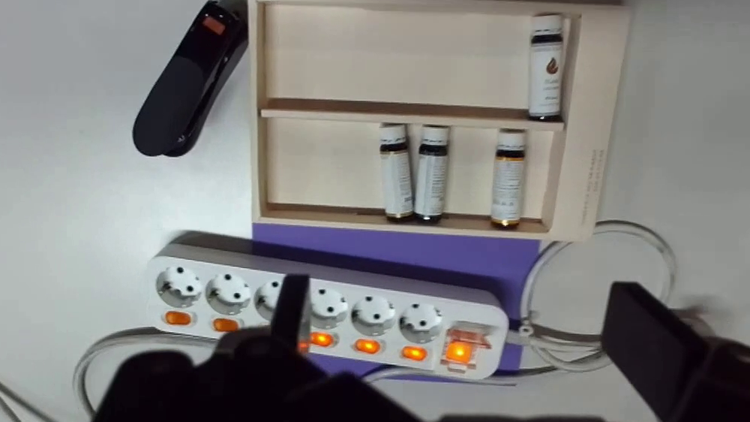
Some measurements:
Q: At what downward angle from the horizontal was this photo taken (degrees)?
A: approximately 74°
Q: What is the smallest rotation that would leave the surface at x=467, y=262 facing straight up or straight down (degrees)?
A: approximately 0°
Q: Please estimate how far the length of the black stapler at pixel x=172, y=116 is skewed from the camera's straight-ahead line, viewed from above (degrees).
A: approximately 38°
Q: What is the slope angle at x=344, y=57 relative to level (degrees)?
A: approximately 0°
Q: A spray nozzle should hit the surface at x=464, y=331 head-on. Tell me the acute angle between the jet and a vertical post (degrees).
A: approximately 6°
